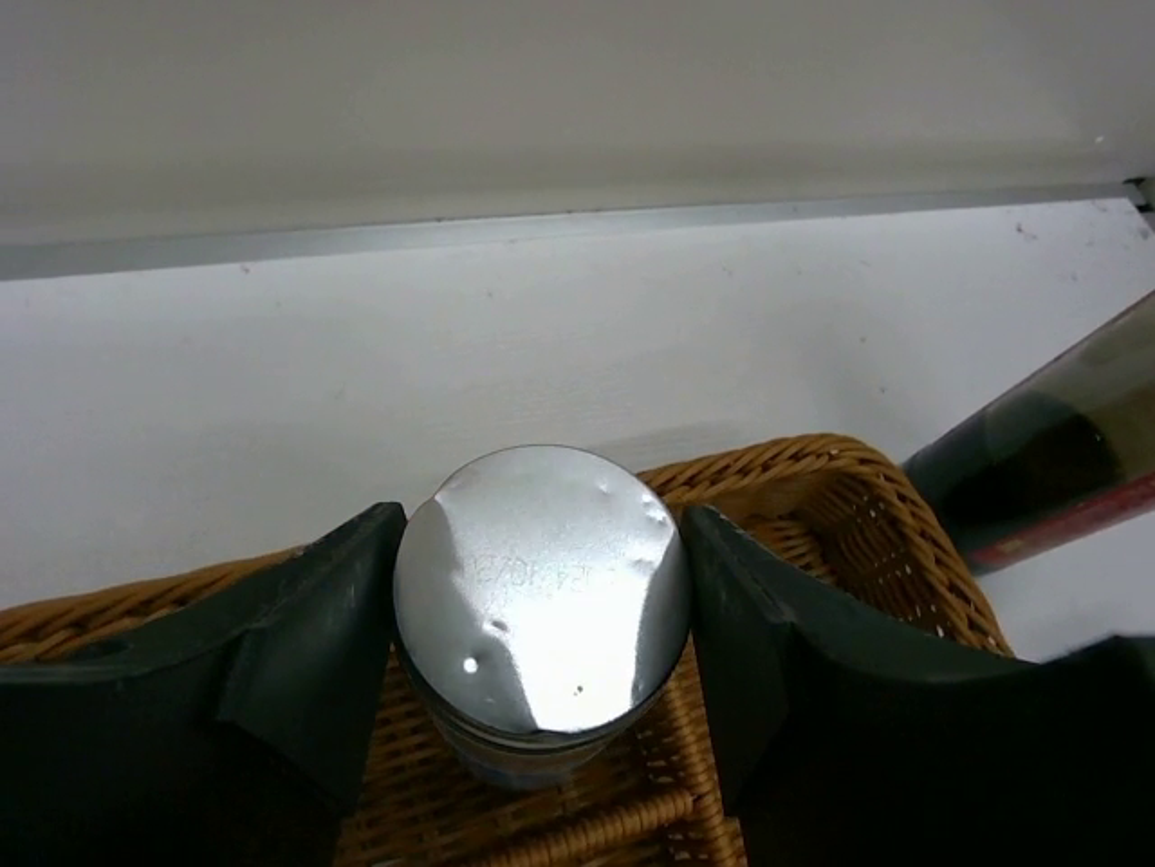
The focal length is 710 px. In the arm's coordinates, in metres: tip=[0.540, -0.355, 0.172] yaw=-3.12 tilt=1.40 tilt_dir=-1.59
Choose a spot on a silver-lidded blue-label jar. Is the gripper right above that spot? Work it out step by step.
Silver-lidded blue-label jar: at (544, 587)
Where the gripper would land: (541, 521)
Gap right in the image ≈ -0.001 m
Gap up in the image ≈ -0.018 m
Image right, in the arm's axes = (cos(yaw), sin(yaw)) = (cos(-3.12), sin(-3.12)) = (-1.000, -0.022)
Image up, in the arm's axes = (-sin(yaw), cos(yaw)) = (0.022, -1.000)
Move = gap right × image right + gap up × image up = -0.001 × (-1.000, -0.022) + (-0.018) × (0.022, -1.000) = (0.001, 0.018) m
Target = tip + move = (0.540, -0.355) + (0.001, 0.018) = (0.541, -0.337) m
Distance to move = √(0.001² + 0.018²) = 0.018 m
Lined up (within 0.02 m)? 0.018 < 0.02, so yes
